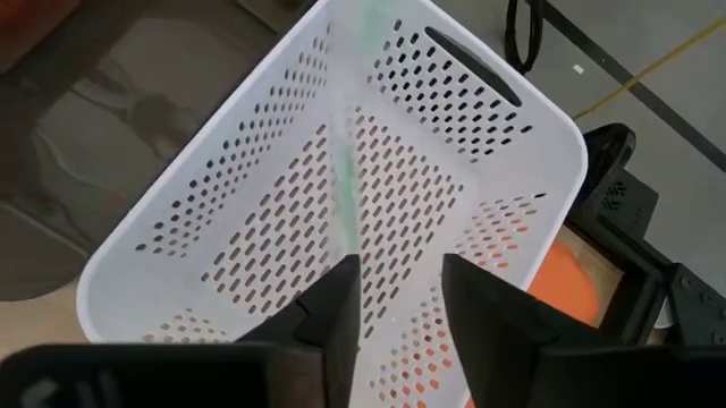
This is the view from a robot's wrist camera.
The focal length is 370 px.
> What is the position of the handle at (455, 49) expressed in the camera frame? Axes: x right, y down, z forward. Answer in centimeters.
(4.5, -7.8, 18.2)
